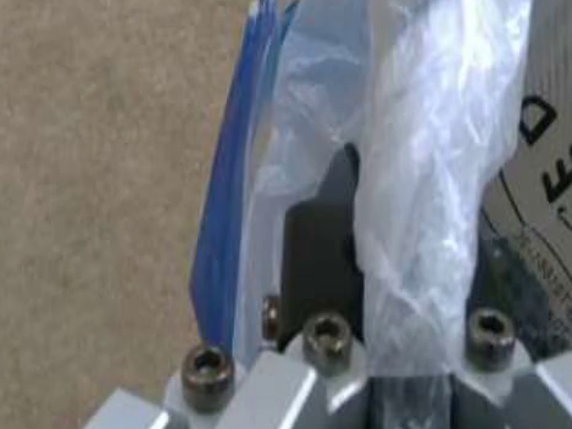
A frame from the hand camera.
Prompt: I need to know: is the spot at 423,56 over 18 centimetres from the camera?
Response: no

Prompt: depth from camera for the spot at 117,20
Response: around 48.2 centimetres

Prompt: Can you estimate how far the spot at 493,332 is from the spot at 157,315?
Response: around 34.5 centimetres

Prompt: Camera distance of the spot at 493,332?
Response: around 10.1 centimetres

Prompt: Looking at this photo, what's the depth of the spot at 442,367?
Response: around 9.9 centimetres

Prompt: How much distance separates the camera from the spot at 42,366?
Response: around 40.0 centimetres

